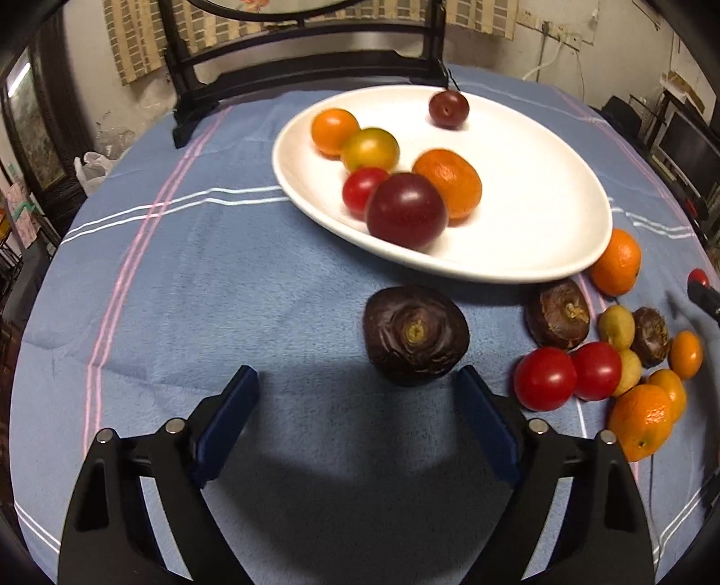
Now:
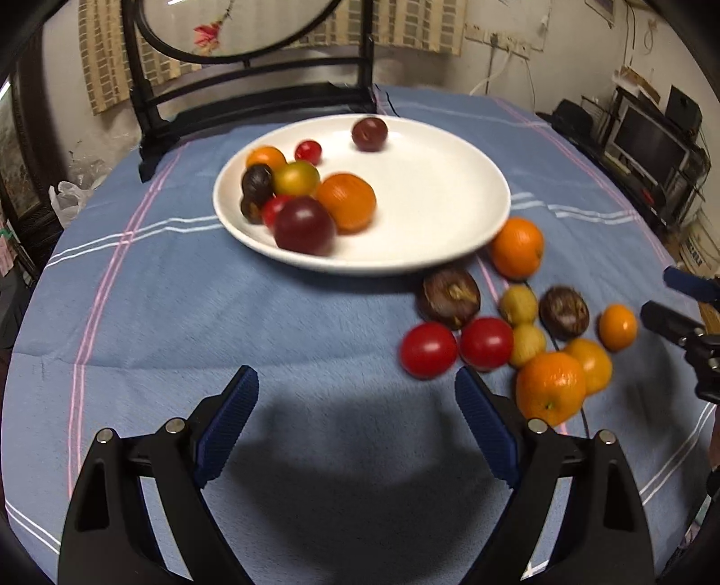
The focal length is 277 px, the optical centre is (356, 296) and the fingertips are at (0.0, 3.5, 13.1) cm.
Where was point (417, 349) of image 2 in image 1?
[537, 378]
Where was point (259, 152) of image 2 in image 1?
[328, 115]
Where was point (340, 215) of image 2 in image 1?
[449, 201]
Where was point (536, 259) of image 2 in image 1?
[634, 278]
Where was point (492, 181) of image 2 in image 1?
[586, 180]
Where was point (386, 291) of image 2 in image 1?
[495, 303]
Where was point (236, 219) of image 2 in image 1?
[308, 192]
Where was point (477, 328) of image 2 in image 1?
[588, 354]
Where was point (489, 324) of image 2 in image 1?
[601, 350]
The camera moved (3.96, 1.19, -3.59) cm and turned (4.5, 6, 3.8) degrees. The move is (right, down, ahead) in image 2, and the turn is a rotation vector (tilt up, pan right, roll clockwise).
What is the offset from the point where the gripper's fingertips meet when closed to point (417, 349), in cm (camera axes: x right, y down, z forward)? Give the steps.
Same point in image 1: (537, 378)
Lens distortion: too large to triangulate
Depth ≈ 13.2 cm
Right of the camera = (x - centre x) * depth / focal length = (417 - 356) * 13.2 / 277 = 2.9 cm
Down from the camera = (y - centre y) * depth / focal length = (349 - 296) * 13.2 / 277 = 2.5 cm
Offset = (right, down, depth) - fingertips = (2.9, 2.5, 13.2) - (0.0, 3.5, 13.1) = (2.9, -1.0, 0.1) cm
Is that point where the fingertips would close? maybe
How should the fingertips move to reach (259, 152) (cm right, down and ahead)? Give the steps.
Same point in image 1: (328, 115)
Lens distortion: too large to triangulate
Depth ≈ 21.4 cm
Right of the camera ≈ -8.7 cm
Down from the camera ≈ -12.9 cm
Offset = (right, down, depth) - fingertips = (-8.7, -12.9, 21.4) - (0.0, 3.5, 13.1) = (-8.7, -16.4, 8.3) cm
Is that point where the fingertips would close? no
